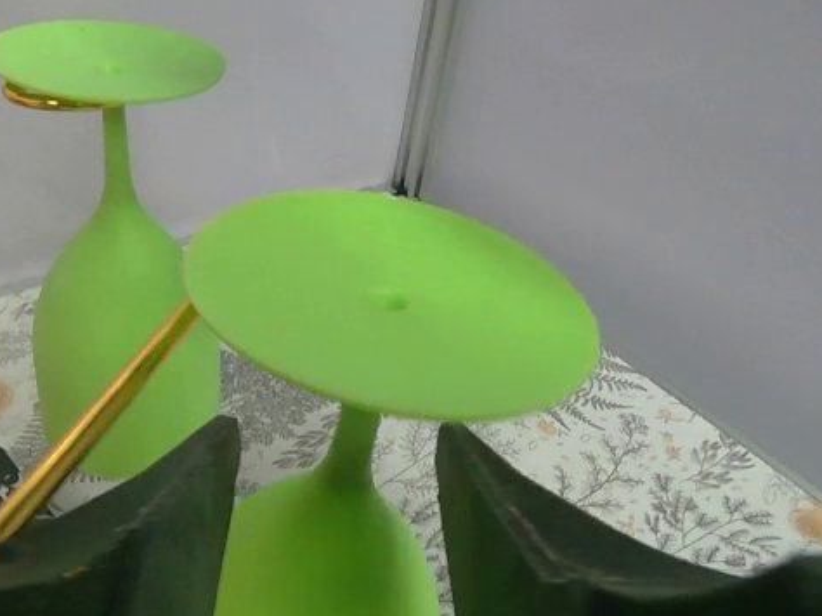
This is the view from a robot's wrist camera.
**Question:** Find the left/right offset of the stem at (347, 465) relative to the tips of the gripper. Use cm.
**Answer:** right by 0.4 cm

